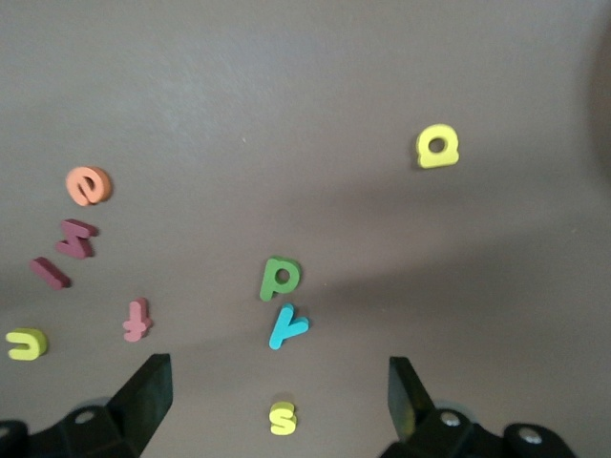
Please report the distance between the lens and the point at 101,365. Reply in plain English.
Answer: The point at 101,365 lies at roughly 29.0 centimetres from the camera.
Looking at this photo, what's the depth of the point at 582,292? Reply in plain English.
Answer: The point at 582,292 lies at roughly 25.4 centimetres from the camera.
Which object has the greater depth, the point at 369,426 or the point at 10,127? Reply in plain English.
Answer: For the point at 369,426 versus the point at 10,127, the deeper object is the point at 369,426.
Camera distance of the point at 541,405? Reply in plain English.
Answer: The range from the camera to the point at 541,405 is 27.6 centimetres.
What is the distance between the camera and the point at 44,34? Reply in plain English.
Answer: The point at 44,34 sits 23.5 centimetres from the camera.
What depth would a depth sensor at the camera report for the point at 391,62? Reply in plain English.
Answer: The estimated depth of the point at 391,62 from the camera is 22.7 centimetres.
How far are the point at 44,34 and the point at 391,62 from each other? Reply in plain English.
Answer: distance from the point at 44,34 to the point at 391,62 is roughly 22.2 centimetres
